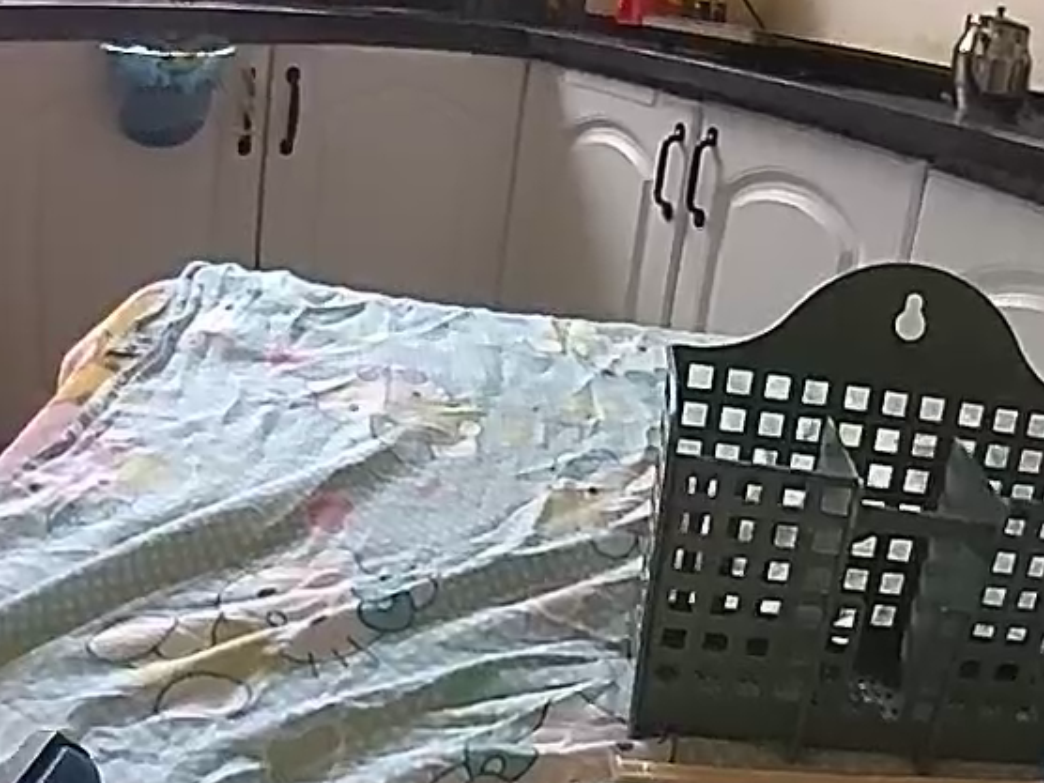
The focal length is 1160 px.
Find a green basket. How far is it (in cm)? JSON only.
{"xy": [909, 551], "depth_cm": 37.7}
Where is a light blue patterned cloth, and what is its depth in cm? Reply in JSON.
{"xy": [314, 551], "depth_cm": 47.9}
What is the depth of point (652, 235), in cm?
152.0
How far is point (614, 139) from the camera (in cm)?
157.5
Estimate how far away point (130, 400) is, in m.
0.601
